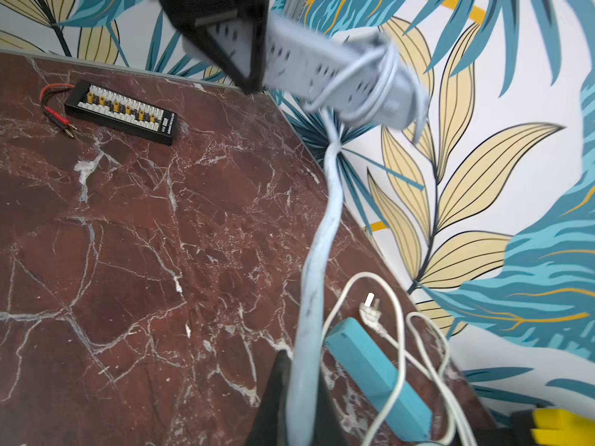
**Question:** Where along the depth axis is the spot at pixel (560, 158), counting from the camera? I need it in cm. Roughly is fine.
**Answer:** 37

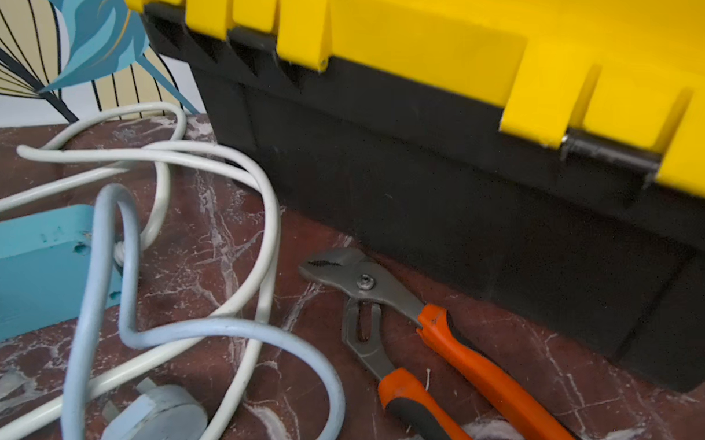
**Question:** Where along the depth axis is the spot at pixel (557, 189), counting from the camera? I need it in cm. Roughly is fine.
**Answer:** 14

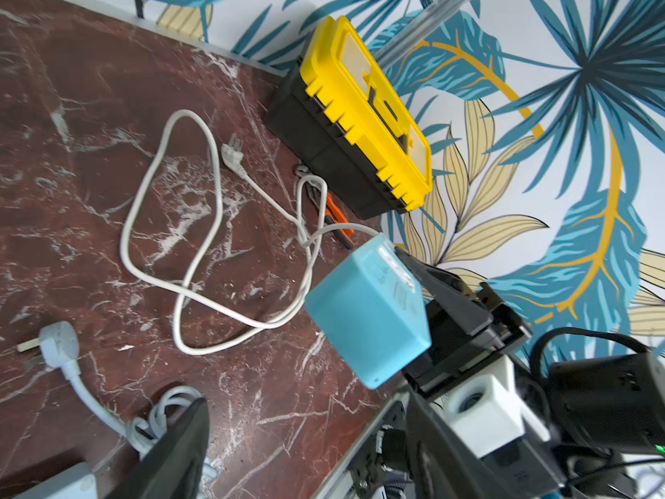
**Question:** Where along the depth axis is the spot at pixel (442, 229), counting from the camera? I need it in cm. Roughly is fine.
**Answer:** 74

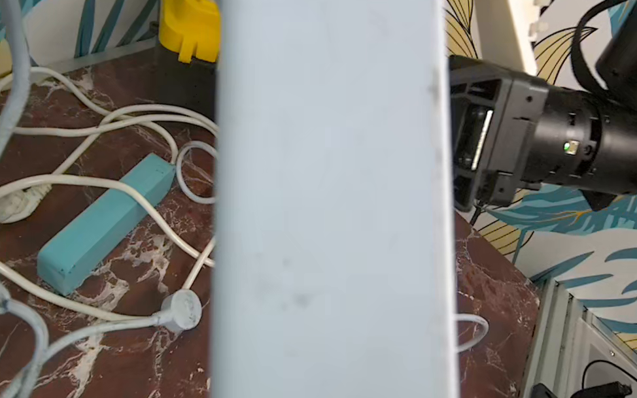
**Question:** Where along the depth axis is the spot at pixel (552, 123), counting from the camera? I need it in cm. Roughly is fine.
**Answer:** 24

